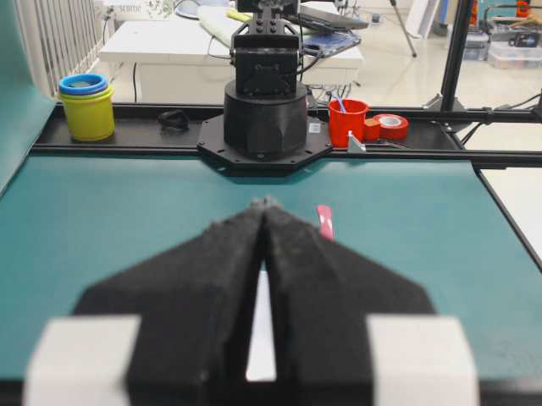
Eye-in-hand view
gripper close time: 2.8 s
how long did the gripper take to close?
2.8 s
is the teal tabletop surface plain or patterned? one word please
plain
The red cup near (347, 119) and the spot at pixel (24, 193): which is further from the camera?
the red cup near (347, 119)
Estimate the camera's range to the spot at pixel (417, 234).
65.8 cm
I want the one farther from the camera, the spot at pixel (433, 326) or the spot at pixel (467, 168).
the spot at pixel (467, 168)
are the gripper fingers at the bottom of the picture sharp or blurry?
blurry, out of focus
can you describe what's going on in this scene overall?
a gripper with dark fingers and white parts is held over a teal work surface with a small pink-red item and a white strip on it. along the back edge there's a black robot base, with a yellow container on the left and a red cup and a roll of tape on the right. behind that is a white table with various items on it and a light-coloured floor.
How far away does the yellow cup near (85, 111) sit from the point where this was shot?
82.4 cm
